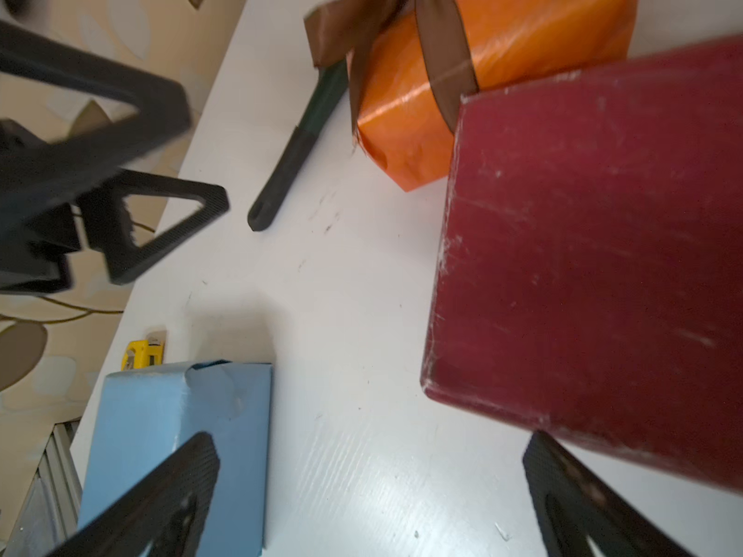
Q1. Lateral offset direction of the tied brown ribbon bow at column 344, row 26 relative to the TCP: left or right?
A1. left

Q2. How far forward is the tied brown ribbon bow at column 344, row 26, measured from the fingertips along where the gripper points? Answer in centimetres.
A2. 14.0

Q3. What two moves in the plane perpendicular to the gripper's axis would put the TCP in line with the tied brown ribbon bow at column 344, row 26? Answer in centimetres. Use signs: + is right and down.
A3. -1.3, -12.3

